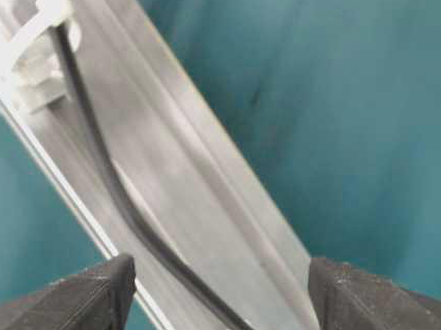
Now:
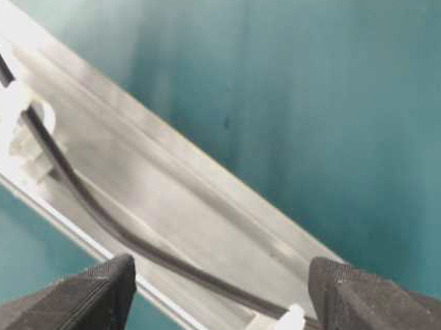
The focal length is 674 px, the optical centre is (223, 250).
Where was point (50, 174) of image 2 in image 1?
[50, 106]
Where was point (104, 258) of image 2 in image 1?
[81, 215]
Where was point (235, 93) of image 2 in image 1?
[272, 70]
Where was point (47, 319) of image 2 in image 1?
on the gripper
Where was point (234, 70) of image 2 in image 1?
[278, 44]
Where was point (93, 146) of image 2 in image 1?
[105, 86]
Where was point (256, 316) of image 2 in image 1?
[229, 329]
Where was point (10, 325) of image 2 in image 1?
on the gripper
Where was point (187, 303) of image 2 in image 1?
[160, 294]
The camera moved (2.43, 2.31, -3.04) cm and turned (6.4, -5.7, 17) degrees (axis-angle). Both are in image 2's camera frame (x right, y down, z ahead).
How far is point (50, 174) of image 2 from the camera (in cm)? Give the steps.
In image 1: (50, 106)
Lens distortion: small
Corrected for the turn = (50, 106) rotated by (-6.4, 5.7, -17) degrees = (99, 229)
Disparity in y = 229 - 174 = 55 px
Pixels from centre = 229 - 250 = -21 px
Depth = (focal length * move down - pixels from centre * move ahead) / disparity = (674 * 2.31 - (-21) * (-3.04)) / 55 = (1556.94 - 63.84) / 55 = 1493.1 / 55 = 27.1 cm
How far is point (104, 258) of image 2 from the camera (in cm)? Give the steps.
In image 1: (81, 215)
Lens distortion: small
Corrected for the turn = (81, 215) rotated by (-6.4, 5.7, -17) degrees = (156, 322)
Disparity in y = 322 - 258 = 64 px
Pixels from centre = 322 - 250 = 72 px
Depth = (focal length * move down - pixels from centre * move ahead) / disparity = (674 * 2.31 - 72 * (-3.04)) / 64 = (1556.94 - (-218.88)) / 64 = 1775.82 / 64 = 27.7 cm
